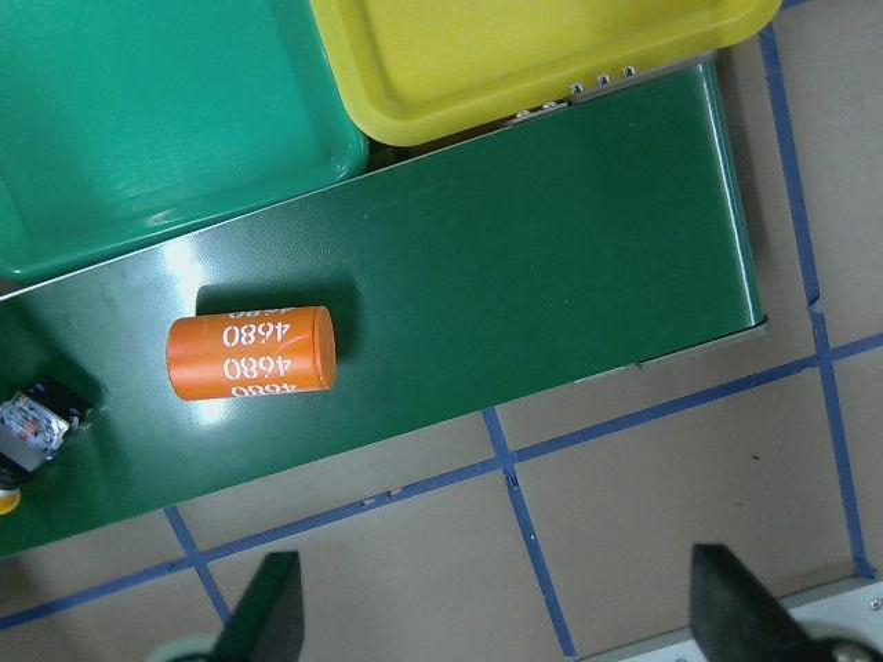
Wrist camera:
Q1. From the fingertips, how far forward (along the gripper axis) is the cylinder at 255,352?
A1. 19.0 cm

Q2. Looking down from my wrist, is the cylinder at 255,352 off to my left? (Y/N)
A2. Y

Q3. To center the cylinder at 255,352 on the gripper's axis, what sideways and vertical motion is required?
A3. left by 11.4 cm, up by 2.5 cm

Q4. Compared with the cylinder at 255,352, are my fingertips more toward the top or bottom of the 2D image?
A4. bottom

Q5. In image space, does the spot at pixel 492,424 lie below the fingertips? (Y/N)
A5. N

